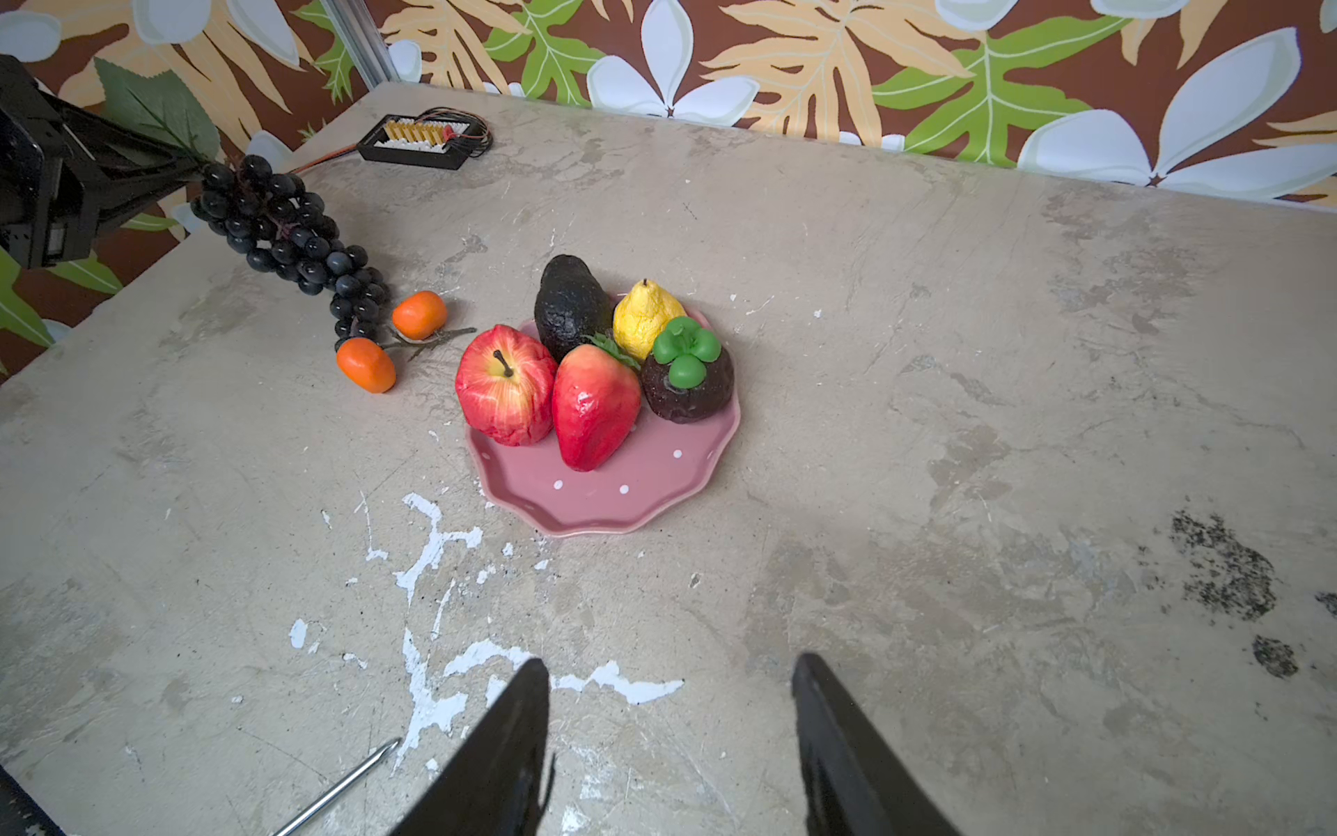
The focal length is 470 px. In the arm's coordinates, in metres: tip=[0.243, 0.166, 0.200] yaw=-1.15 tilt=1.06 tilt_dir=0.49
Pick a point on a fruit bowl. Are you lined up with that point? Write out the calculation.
Fruit bowl: at (661, 465)
Going straight down, the gripper lands at: (703, 727)
Gap right in the picture ≈ -0.020 m
Gap up in the picture ≈ 0.141 m
Picture right, in the arm's axes = (cos(yaw), sin(yaw)) = (cos(-1.15), sin(-1.15)) = (0.408, -0.913)
Picture up, in the arm's axes = (-sin(yaw), cos(yaw)) = (0.913, 0.408)
Move = gap right × picture right + gap up × picture up = -0.020 × (0.408, -0.913) + 0.141 × (0.913, 0.408) = (0.121, 0.076) m
Goal = tip + move = (0.243, 0.166) + (0.121, 0.076) = (0.364, 0.242) m
Length of the move = √(0.121² + 0.076²) = 0.143 m
Lined up (within 0.02 m)? 0.143 ≥ 0.02, so no
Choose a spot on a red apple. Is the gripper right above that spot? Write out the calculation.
Red apple: at (508, 367)
Going straight down, the gripper lands at: (703, 727)
Gap right in the picture ≈ -0.109 m
Gap up in the picture ≈ 0.176 m
Picture right, in the arm's axes = (cos(yaw), sin(yaw)) = (cos(-1.15), sin(-1.15)) = (0.408, -0.913)
Picture up, in the arm's axes = (-sin(yaw), cos(yaw)) = (0.913, 0.408)
Move = gap right × picture right + gap up × picture up = -0.109 × (0.408, -0.913) + 0.176 × (0.913, 0.408) = (0.116, 0.171) m
Goal = tip + move = (0.243, 0.166) + (0.116, 0.171) = (0.359, 0.337) m
Length of the move = √(0.116² + 0.171²) = 0.207 m
Lined up (within 0.02 m)? 0.207 ≥ 0.02, so no
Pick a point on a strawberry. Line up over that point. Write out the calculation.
Strawberry: at (596, 387)
Going straight down, the gripper lands at: (703, 727)
Gap right in the picture ≈ -0.055 m
Gap up in the picture ≈ 0.165 m
Picture right, in the arm's axes = (cos(yaw), sin(yaw)) = (cos(-1.15), sin(-1.15)) = (0.408, -0.913)
Picture up, in the arm's axes = (-sin(yaw), cos(yaw)) = (0.913, 0.408)
Move = gap right × picture right + gap up × picture up = -0.055 × (0.408, -0.913) + 0.165 × (0.913, 0.408) = (0.128, 0.118) m
Goal = tip + move = (0.243, 0.166) + (0.128, 0.118) = (0.371, 0.284) m
Length of the move = √(0.128² + 0.118²) = 0.174 m
Already lined up (within 0.02 m)? 0.174 ≥ 0.02, so no
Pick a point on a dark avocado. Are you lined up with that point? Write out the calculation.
Dark avocado: at (573, 308)
Going straight down, the gripper lands at: (703, 727)
Gap right in the picture ≈ -0.077 m
Gap up in the picture ≈ 0.233 m
Picture right, in the arm's axes = (cos(yaw), sin(yaw)) = (cos(-1.15), sin(-1.15)) = (0.408, -0.913)
Picture up, in the arm's axes = (-sin(yaw), cos(yaw)) = (0.913, 0.408)
Move = gap right × picture right + gap up × picture up = -0.077 × (0.408, -0.913) + 0.233 × (0.913, 0.408) = (0.181, 0.165) m
Goal = tip + move = (0.243, 0.166) + (0.181, 0.165) = (0.424, 0.331) m
Length of the move = √(0.181² + 0.165²) = 0.245 m
Lined up (within 0.02 m)? 0.245 ≥ 0.02, so no
